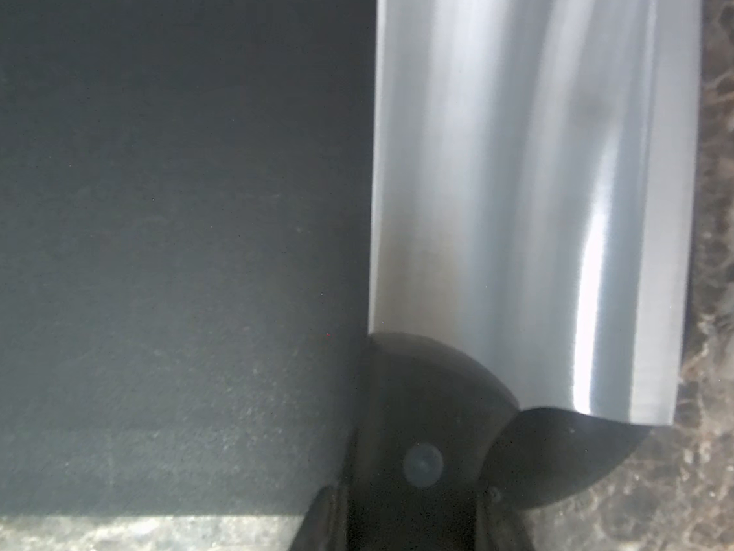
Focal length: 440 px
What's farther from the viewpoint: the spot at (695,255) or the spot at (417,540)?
The spot at (695,255)
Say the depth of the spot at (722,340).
3.9 in
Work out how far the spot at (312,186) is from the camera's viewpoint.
3.8 in
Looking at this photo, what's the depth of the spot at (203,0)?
3.6 in
